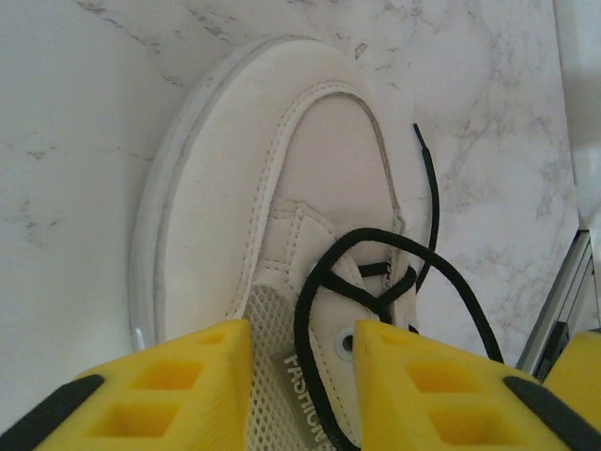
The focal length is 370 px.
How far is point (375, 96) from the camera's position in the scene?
0.20 metres

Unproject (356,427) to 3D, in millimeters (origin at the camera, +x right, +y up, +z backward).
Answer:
(15, -53, -94)

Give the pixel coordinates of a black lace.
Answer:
[322,282]

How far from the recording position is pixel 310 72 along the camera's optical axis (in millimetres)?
106

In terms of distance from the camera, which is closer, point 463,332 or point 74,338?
point 74,338

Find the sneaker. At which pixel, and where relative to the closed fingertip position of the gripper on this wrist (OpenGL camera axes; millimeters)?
(235,178), offset (-17, 41, 6)

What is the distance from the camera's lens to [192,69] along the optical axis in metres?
0.13

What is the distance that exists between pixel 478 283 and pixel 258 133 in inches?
10.23

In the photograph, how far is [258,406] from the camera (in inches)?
3.46

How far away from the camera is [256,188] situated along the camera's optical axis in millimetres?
91

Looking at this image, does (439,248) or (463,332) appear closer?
(439,248)

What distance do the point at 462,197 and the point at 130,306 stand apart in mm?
241

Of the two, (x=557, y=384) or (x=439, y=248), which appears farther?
(x=439, y=248)

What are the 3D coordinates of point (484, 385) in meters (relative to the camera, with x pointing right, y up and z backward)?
(0.031, -0.027, -0.062)

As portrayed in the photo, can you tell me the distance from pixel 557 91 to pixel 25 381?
0.58 m

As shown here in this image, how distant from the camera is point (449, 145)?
0.853ft

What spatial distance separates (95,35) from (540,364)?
0.48 m

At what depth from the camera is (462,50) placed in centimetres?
27.6

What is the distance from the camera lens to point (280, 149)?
0.10 meters
